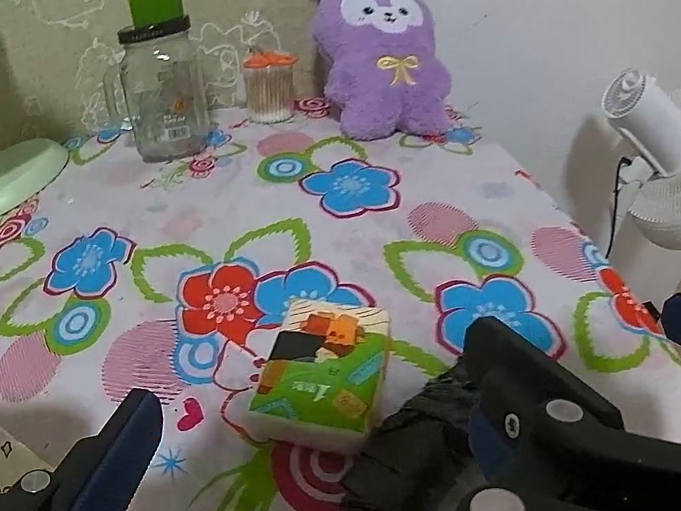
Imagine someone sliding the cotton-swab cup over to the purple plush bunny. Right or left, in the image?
Right.
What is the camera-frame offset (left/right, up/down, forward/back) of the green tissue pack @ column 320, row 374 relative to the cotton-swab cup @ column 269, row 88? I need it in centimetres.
Right 5.0 cm, then down 24.4 cm, then back 24.1 cm.
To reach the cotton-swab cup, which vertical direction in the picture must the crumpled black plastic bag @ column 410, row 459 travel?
Up.
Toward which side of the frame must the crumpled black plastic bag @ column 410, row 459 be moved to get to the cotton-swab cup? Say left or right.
Left.
